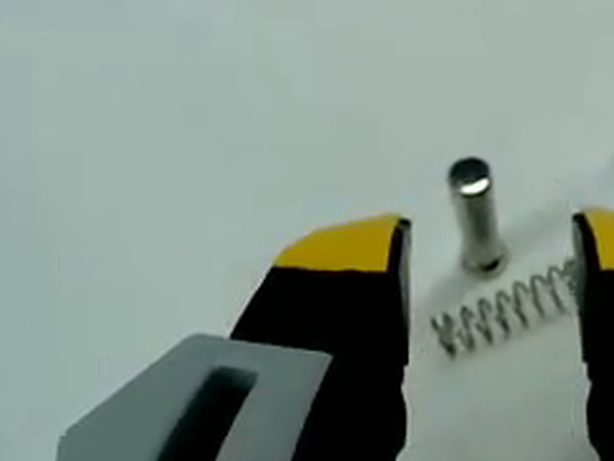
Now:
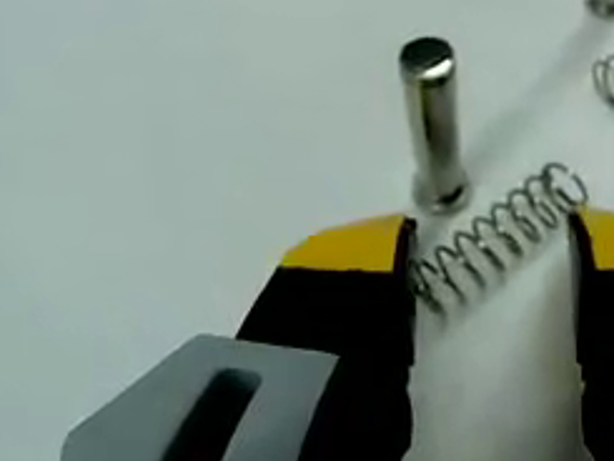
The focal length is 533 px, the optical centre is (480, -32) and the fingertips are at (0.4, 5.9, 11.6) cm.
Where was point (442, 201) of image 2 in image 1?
[481, 268]
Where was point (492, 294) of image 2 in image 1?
[517, 338]
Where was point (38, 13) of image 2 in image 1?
[172, 43]
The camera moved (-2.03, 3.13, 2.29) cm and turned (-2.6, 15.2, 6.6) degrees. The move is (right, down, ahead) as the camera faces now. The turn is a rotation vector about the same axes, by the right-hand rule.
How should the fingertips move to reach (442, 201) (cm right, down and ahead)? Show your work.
In image 1: (481, 268)
Lens distortion: too large to triangulate
Estimated depth: about 13.3 cm
Right of the camera: about -1.0 cm
Down from the camera: about 6.3 cm
From the fingertips = (right, down, depth) - fingertips = (-1.0, 6.3, 13.3) - (0.4, 5.9, 11.6) = (-1.4, 0.4, 1.7) cm
Between the fingers? no
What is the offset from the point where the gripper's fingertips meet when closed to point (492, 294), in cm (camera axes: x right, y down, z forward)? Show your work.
In image 1: (517, 338)
Lens distortion: too large to triangulate
Estimated depth: about 11.6 cm
Right of the camera: about 0.3 cm
Down from the camera: about 8.2 cm
From the fingertips = (right, down, depth) - fingertips = (0.3, 8.2, 11.6) - (0.4, 5.9, 11.6) = (-0.1, 2.3, 0.0) cm
Between the fingers? no
